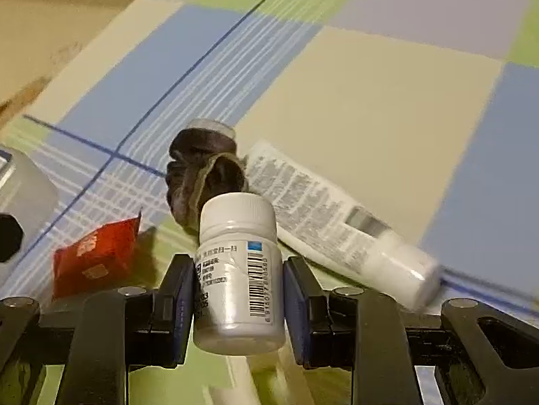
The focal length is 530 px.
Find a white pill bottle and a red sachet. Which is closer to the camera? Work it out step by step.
White pill bottle: pixel (238, 272), depth ≈ 13.0 cm
Red sachet: pixel (95, 258), depth ≈ 27.3 cm
Comparison: 13.0 < 27.3
Answer: white pill bottle
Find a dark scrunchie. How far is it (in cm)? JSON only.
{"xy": [204, 174], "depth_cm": 27.1}
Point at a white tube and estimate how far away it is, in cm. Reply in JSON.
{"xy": [340, 223], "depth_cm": 26.1}
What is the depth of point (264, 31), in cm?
41.6
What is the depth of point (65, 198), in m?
0.348
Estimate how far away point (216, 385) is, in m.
0.231
